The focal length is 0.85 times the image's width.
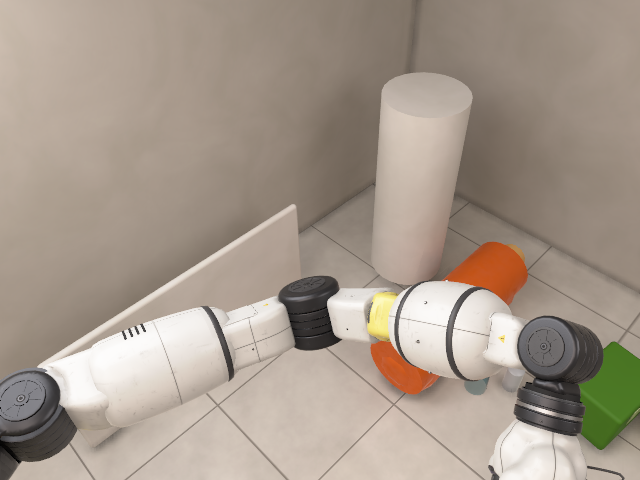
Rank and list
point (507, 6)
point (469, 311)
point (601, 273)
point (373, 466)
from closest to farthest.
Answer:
point (469, 311)
point (373, 466)
point (507, 6)
point (601, 273)

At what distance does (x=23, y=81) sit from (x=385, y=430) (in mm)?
1704

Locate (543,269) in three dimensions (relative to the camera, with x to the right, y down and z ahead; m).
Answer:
(1.099, 0.145, 2.687)

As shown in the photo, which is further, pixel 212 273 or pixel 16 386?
pixel 212 273

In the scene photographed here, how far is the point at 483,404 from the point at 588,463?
1.343 feet

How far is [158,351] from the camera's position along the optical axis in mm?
915

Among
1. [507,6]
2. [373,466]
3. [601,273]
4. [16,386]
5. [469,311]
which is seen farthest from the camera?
[601,273]

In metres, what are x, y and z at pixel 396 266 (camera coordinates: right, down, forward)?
(0.350, 0.121, 2.500)

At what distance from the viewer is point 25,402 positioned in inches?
33.45

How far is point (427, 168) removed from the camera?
2094 millimetres

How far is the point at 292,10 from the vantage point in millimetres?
2115

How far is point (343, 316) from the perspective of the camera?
3.188 feet

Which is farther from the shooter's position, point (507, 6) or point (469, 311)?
point (507, 6)

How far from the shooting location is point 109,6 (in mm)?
1610

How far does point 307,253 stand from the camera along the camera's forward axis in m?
2.799

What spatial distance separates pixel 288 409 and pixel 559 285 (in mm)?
1418

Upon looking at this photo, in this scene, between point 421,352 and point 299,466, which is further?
point 299,466

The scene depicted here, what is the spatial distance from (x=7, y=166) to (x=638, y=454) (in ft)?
7.784

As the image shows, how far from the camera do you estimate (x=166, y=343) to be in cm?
92.5

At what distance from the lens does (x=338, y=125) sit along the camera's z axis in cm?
268.6

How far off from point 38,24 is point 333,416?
1.663 meters

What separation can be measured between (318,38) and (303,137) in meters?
0.451

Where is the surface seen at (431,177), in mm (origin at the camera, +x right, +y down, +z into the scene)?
(434, -243, 2126)
